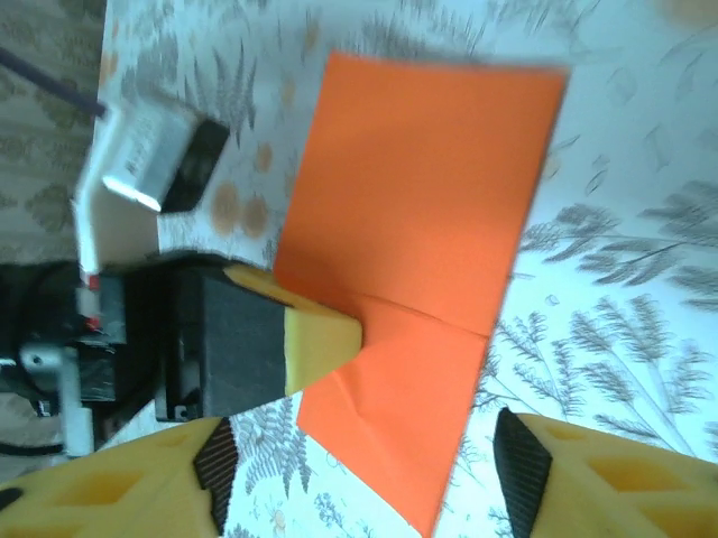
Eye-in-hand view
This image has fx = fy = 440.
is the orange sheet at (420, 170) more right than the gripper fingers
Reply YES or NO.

YES

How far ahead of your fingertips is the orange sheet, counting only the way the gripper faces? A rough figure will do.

0.12 m along the approach axis.

